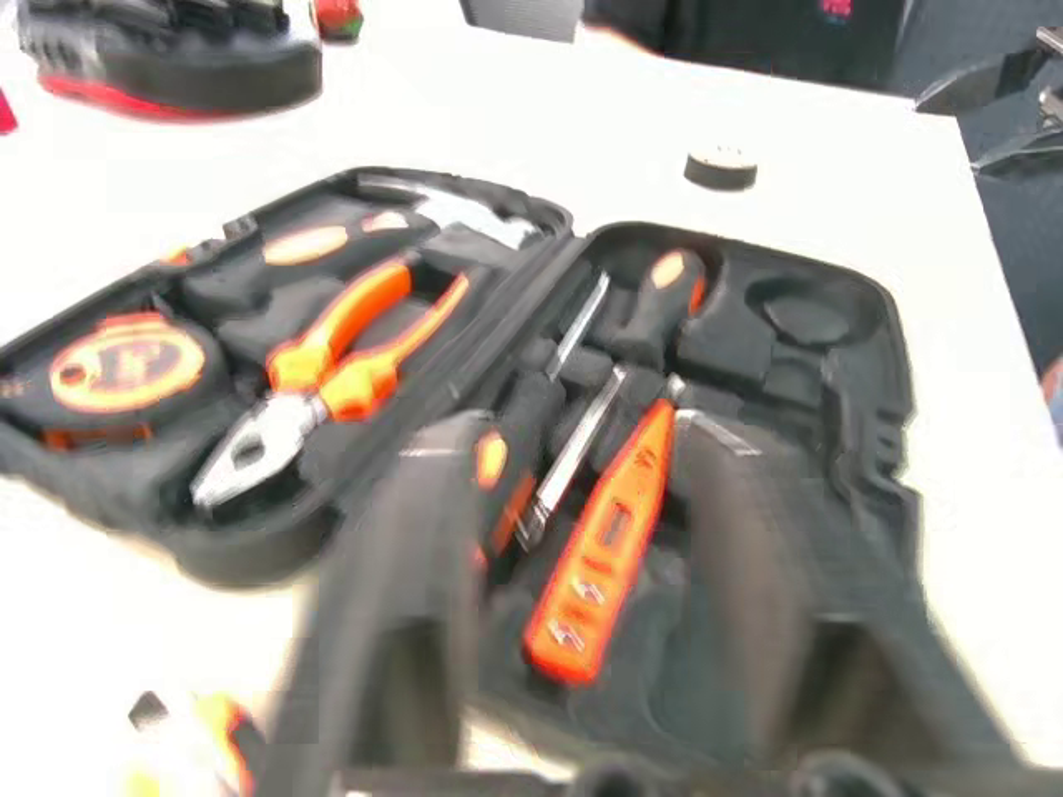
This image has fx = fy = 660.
### From this vantage point, how far off is the tape roll at pixel [718, 166]? No need to be exact.
The scene depth at the tape roll at pixel [718, 166] is 44 cm.

### Do you know how wide the tape roll at pixel [718, 166] is? No need to be exact.
The tape roll at pixel [718, 166] measures 5 cm across.

